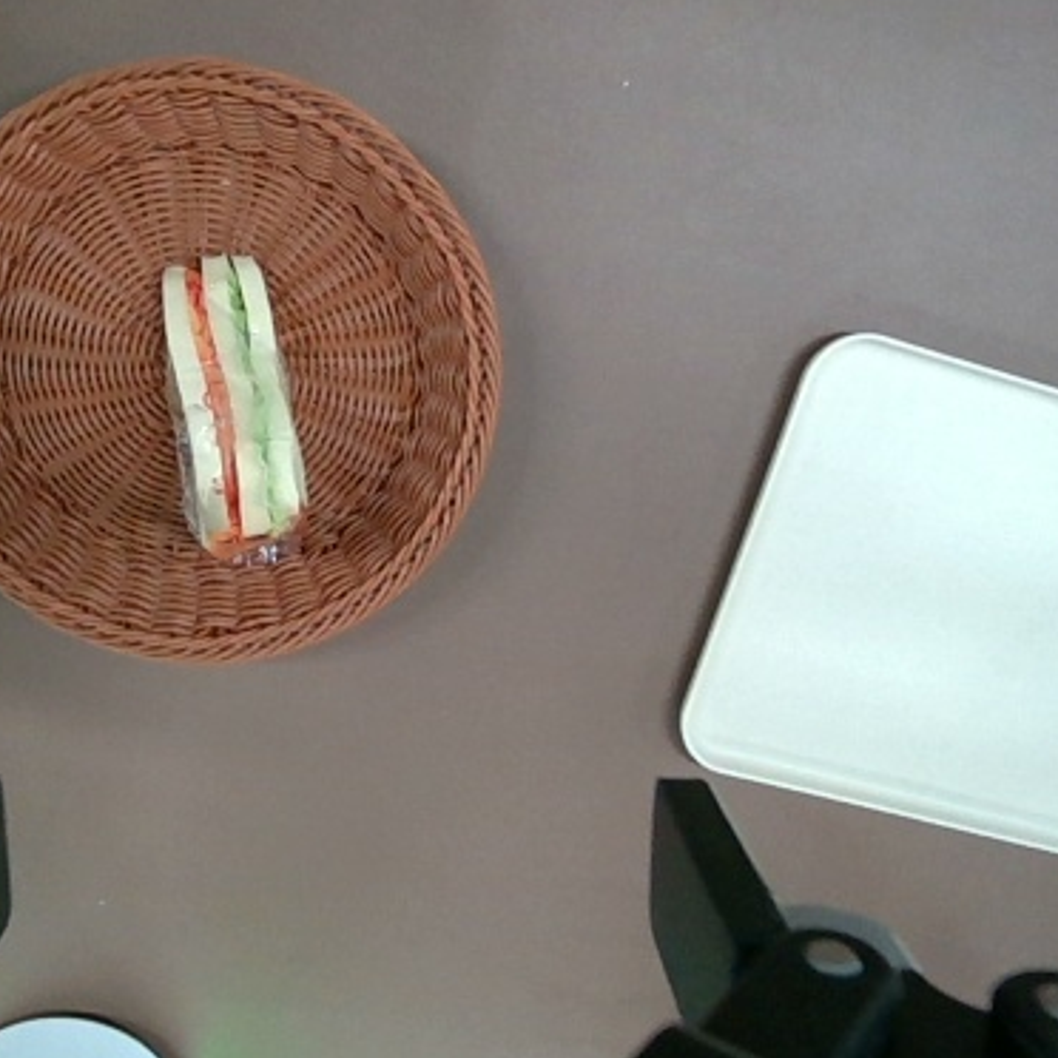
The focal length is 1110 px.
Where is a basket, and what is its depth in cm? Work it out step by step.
Location: (15, 430)
Edges: (193, 61), (193, 658)
Size in the image = 658 − 61 = 597 px
True size ≈ 29.0 cm
Depth = focal length × true size / size in the image = 1110 × 29.0 / 597 = 53.9 cm
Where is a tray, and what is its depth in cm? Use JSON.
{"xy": [1008, 601], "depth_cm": 63.4}
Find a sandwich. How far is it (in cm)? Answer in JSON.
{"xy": [234, 399], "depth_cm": 49.9}
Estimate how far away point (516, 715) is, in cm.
63.7
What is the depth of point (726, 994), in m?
0.107
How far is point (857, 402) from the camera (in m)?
0.604
